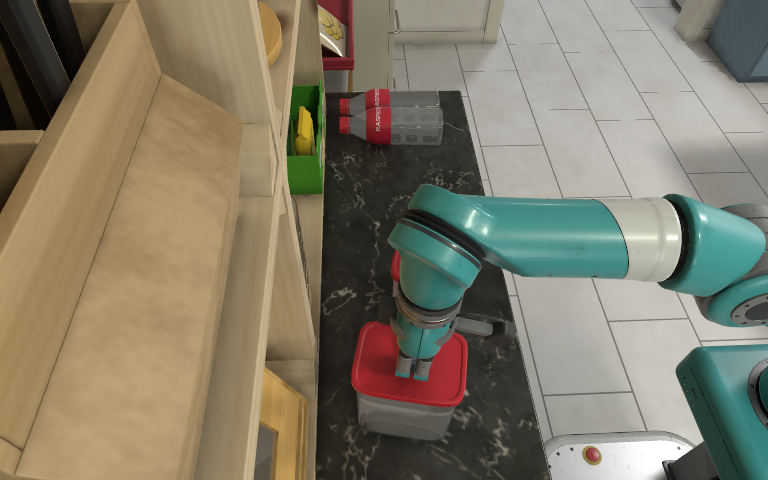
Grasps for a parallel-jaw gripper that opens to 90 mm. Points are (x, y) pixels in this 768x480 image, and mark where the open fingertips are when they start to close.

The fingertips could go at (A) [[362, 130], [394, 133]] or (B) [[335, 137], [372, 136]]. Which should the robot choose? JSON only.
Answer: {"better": "A", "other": "finger_hits_object"}

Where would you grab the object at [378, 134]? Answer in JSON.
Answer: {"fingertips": [[357, 126], [399, 129]]}

